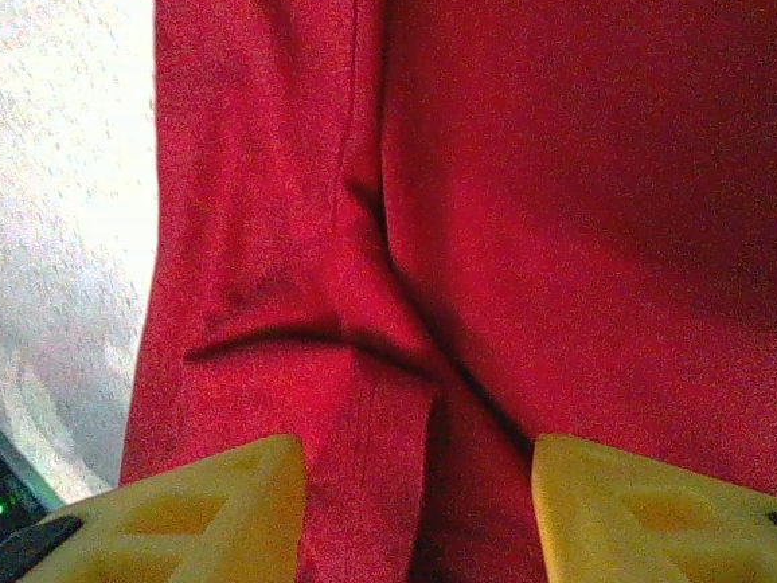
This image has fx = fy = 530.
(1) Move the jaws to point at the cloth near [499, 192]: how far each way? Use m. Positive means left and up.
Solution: [-0.021, +0.029]
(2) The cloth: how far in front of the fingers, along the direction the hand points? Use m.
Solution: 0.063
